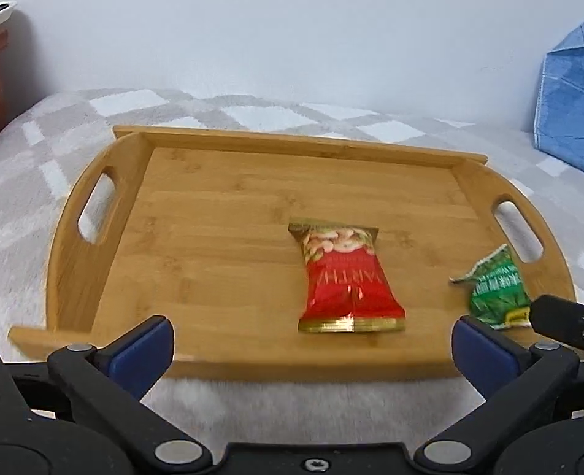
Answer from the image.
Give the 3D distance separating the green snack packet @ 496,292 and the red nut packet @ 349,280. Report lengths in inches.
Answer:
About 4.1 inches.
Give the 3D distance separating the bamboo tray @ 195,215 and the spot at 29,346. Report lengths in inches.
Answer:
About 6.5 inches.
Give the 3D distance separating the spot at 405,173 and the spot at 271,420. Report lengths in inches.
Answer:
About 11.1 inches.
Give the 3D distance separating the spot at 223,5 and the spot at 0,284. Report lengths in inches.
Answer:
About 17.7 inches.
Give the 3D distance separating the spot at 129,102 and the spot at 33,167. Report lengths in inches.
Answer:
About 7.1 inches.
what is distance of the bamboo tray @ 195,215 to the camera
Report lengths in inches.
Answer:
About 13.7 inches.
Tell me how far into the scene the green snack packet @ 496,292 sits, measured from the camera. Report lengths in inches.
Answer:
About 11.1 inches.
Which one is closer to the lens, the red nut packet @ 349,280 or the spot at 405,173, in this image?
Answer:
The red nut packet @ 349,280.
